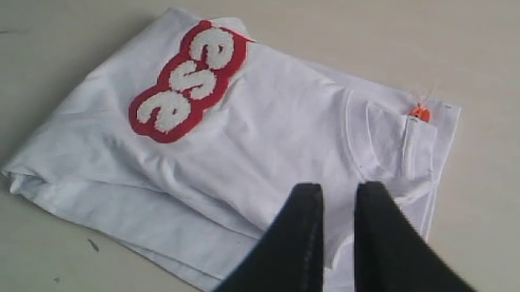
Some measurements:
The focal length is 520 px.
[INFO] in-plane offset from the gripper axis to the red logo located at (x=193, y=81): Left by 0.13 metres and down by 0.10 metres.
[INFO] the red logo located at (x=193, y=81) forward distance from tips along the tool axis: 0.34 metres.
